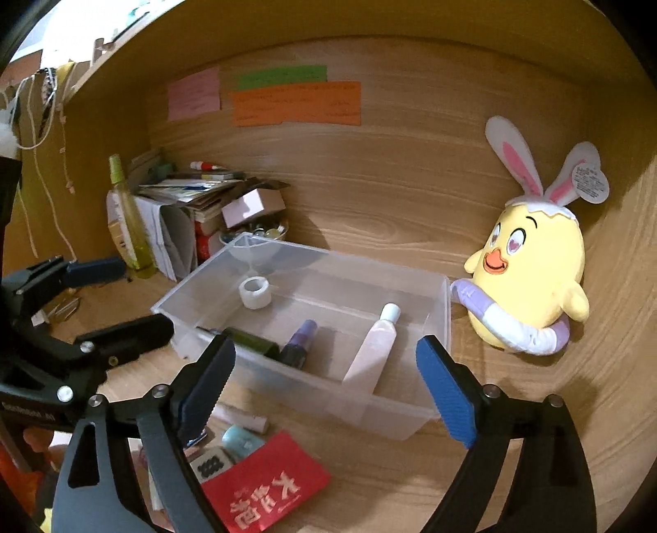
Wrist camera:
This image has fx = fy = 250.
For someone standing behind the camera and facing the same way, is the green bottle seen at 135,241 to their left or right of the tape roll?
A) right B) left
B
Sliding the yellow bunny-eared plush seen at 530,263 straight sideways out of the frame, which way is the longer trip, left or right?
A) right B) left
B
If the tape roll is to end up where the yellow bunny-eared plush is now, must it go right or left in the camera view?
A) right B) left
A
Suppose we store range-from-camera for the yellow bunny-eared plush and the tape roll. Which gets the maximum of the two ranges, the yellow bunny-eared plush or the tape roll?
A) the tape roll B) the yellow bunny-eared plush
A
Would cropping away the left half of this picture keep the green bottle seen at 135,241 in view?
A) no B) yes
A
